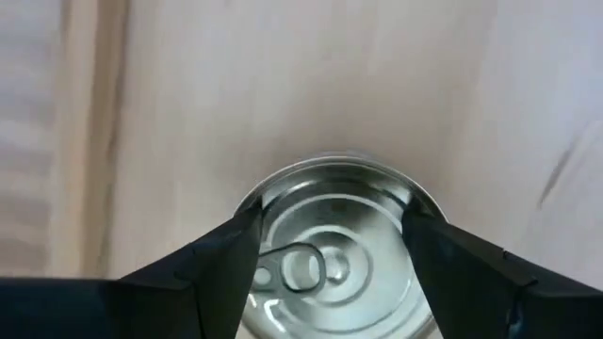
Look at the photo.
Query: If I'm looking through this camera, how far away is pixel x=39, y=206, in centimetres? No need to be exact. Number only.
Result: 14
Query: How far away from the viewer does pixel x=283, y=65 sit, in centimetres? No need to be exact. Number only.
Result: 12
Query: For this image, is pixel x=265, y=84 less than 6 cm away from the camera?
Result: no
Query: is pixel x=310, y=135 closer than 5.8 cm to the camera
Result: no
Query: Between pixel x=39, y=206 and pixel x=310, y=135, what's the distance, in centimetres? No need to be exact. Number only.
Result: 13
